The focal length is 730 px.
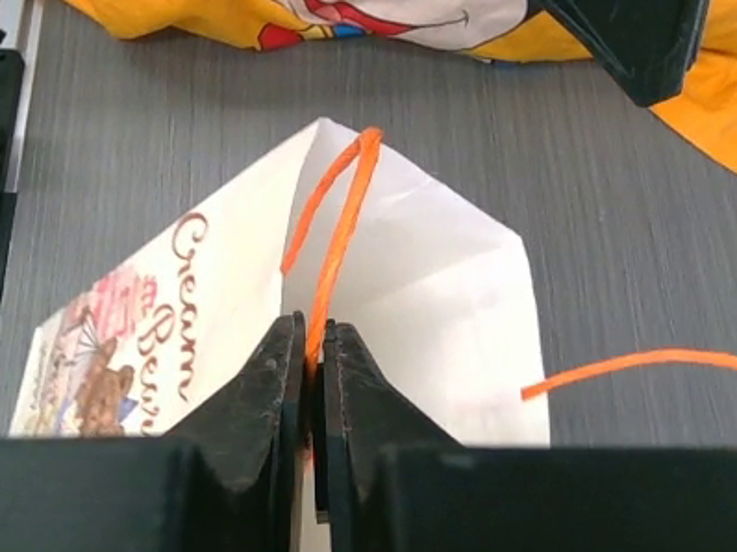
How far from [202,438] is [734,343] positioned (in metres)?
0.589

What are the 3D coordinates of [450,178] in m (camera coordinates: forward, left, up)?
(0.604, -0.068, 0.081)

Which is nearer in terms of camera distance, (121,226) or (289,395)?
(289,395)

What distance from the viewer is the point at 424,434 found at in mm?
89

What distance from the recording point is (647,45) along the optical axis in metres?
0.197

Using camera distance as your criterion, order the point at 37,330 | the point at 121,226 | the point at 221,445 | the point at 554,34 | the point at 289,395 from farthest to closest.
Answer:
the point at 554,34
the point at 121,226
the point at 37,330
the point at 289,395
the point at 221,445

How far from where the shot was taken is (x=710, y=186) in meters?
0.628

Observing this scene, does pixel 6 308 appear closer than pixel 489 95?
Yes

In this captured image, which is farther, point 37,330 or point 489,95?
point 489,95

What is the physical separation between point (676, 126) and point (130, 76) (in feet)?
1.558

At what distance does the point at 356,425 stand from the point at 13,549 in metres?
0.063

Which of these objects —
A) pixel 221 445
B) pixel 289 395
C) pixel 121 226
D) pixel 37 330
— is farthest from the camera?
pixel 121 226

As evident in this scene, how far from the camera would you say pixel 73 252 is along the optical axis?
21.64 inches

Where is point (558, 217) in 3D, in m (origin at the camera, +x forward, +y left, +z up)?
(0.603, -0.155, 0.048)

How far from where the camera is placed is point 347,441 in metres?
0.087

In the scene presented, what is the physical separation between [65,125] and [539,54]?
0.405m

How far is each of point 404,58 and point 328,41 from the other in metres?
0.069

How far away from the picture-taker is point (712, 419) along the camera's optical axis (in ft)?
1.851

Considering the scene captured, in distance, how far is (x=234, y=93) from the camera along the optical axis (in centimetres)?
60.8

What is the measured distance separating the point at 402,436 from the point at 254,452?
18 millimetres

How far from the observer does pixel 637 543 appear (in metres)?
0.032

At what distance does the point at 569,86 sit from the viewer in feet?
2.117

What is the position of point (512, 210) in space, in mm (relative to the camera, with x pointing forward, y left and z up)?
(602, -117, 54)
